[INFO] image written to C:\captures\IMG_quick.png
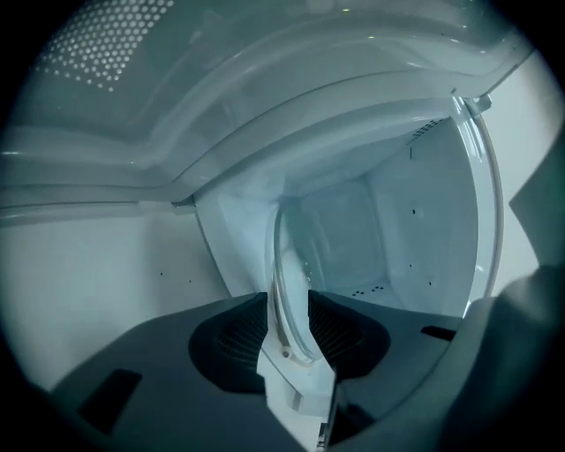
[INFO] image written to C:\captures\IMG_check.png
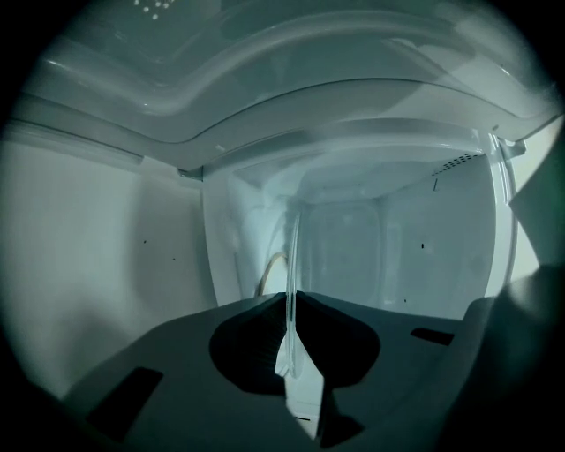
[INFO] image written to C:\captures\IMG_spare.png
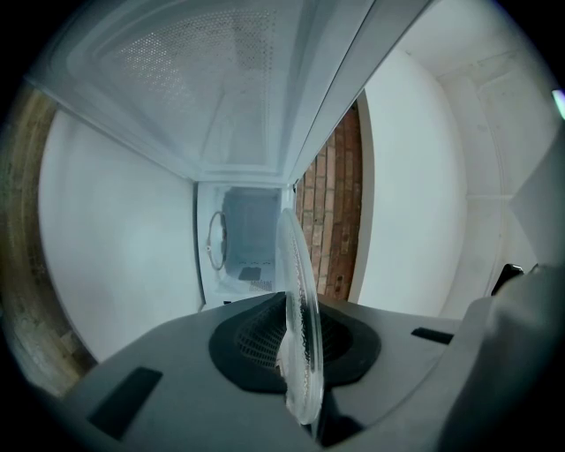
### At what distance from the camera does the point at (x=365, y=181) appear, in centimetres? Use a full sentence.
The distance from the camera to the point at (x=365, y=181) is 60.6 centimetres.

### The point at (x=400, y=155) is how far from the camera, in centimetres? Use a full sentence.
The photo places the point at (x=400, y=155) at a depth of 58.2 centimetres.

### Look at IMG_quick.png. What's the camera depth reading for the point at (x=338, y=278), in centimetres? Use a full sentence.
In camera coordinates, the point at (x=338, y=278) has a depth of 31.1 centimetres.

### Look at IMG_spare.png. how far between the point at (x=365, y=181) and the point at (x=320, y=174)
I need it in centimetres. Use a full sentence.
The direct distance between the point at (x=365, y=181) and the point at (x=320, y=174) works out to 24.2 centimetres.

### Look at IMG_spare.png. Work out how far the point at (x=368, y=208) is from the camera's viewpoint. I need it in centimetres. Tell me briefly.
The depth of the point at (x=368, y=208) is 59.1 centimetres.

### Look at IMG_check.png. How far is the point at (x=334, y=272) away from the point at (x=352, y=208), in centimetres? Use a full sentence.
The distance from the point at (x=334, y=272) to the point at (x=352, y=208) is 14.4 centimetres.

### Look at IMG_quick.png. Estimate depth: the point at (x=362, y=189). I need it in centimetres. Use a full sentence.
The distance between the lens and the point at (x=362, y=189) is 28.5 centimetres.

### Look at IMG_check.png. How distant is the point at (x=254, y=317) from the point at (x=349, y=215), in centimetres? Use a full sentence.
The 3D distance between the point at (x=349, y=215) and the point at (x=254, y=317) comes to 26.1 centimetres.

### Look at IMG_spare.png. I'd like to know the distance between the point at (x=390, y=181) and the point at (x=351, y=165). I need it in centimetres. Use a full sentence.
The Euclidean distance from the point at (x=390, y=181) to the point at (x=351, y=165) measures 23.6 centimetres.

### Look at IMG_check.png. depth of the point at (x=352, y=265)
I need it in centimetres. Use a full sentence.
The distance from the camera to the point at (x=352, y=265) is 26.4 centimetres.

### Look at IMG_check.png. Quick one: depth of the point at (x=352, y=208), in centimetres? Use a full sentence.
Measured from the camera, the point at (x=352, y=208) is 26.1 centimetres away.

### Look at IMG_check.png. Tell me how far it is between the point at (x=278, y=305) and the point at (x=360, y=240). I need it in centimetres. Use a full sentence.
The real-world distance between the point at (x=278, y=305) and the point at (x=360, y=240) is approximately 23.6 centimetres.

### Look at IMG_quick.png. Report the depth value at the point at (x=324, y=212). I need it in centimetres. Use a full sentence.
The point at (x=324, y=212) appears at a camera distance of 30.4 centimetres.

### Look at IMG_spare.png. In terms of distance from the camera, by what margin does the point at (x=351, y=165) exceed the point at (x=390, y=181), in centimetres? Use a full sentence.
The offset in depth of the point at (x=351, y=165) relative to the point at (x=390, y=181) is 10.8 centimetres.

